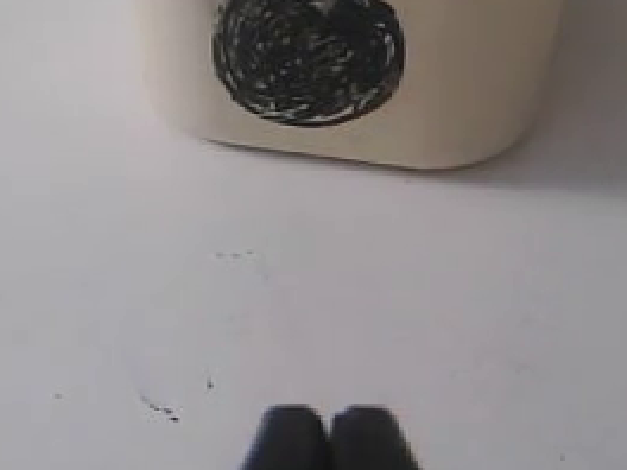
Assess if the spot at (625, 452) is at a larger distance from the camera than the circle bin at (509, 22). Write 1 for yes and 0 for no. 0
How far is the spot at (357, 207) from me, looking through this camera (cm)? 42
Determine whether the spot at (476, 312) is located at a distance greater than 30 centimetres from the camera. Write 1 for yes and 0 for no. 1
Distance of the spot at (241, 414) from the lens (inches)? 13
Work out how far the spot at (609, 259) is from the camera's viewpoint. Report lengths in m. 0.40
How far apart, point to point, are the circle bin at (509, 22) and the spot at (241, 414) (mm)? 160
